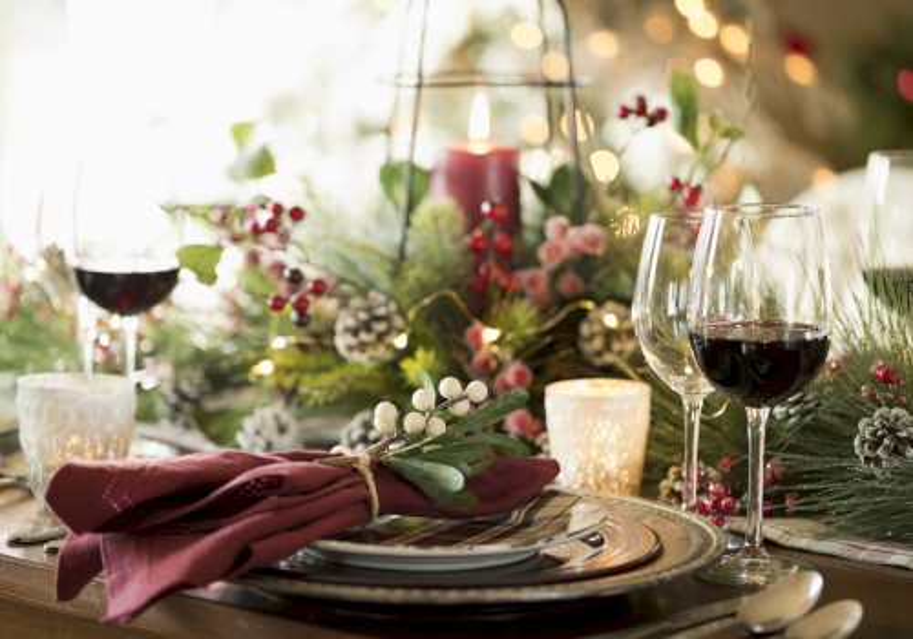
Q: checking depth order, the gold charger plate at 528,576 or the textured glass tumbler at 72,420 nearer the camera?
(A) the textured glass tumbler
(B) the gold charger plate
A: (B) the gold charger plate
Q: Tell me how far it is between the burgundy cloth napkin at 232,513 and the gold charger plate at 528,576.
(A) 0.8ft
(B) 0.6ft
(C) 0.4ft
(D) 1.2ft
A: (B) 0.6ft
Q: Check whether the distance from the camera to point 720,271 exceeds 3ft.
(A) Yes
(B) No
A: (A) Yes
Q: closer to camera: the mistletoe sprig at 446,437 or point 199,260?
(A) point 199,260
(B) the mistletoe sprig at 446,437
A: (B) the mistletoe sprig at 446,437
Q: How far from the camera would you say the burgundy cloth napkin at 232,513 is?
(A) 1.7ft
(B) 2.9ft
(C) 5.2ft
(D) 9.2ft
A: (C) 5.2ft
Q: Which one is less deep in the scene, the wine glass at 758,336 or point 192,375?
(A) the wine glass at 758,336
(B) point 192,375
A: (A) the wine glass at 758,336
